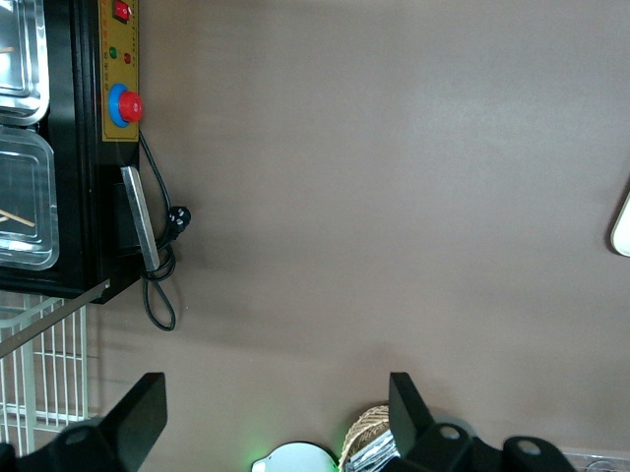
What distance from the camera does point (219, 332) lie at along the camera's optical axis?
2.150 ft

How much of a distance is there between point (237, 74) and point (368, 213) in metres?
0.279

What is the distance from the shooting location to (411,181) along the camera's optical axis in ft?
1.874

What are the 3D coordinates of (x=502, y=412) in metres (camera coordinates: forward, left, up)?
(0.662, -0.322, -0.299)

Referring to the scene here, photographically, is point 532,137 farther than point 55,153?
Yes

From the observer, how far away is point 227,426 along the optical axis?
0.698 meters

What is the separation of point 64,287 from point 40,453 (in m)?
0.475

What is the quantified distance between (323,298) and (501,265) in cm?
28.7

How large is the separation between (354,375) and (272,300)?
7.69 inches

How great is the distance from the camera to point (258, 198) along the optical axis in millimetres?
590

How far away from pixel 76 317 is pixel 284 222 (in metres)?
0.409

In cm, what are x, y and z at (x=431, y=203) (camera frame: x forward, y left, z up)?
(57.8, -17.2, 5.8)

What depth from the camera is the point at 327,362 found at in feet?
2.154

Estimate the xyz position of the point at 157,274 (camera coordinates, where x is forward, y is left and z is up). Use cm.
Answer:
(62.1, 26.0, -5.5)

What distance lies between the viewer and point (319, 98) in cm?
54.9

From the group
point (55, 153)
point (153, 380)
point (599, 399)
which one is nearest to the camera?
point (153, 380)

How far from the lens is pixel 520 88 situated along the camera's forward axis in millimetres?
533

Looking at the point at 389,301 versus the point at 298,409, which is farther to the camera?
the point at 298,409

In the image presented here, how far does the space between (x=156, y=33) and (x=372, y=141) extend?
1.128ft

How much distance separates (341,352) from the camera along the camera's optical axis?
650 mm

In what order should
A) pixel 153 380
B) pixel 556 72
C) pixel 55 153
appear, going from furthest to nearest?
pixel 556 72
pixel 55 153
pixel 153 380

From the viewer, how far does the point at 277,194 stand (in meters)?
0.586

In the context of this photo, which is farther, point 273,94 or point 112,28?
point 273,94
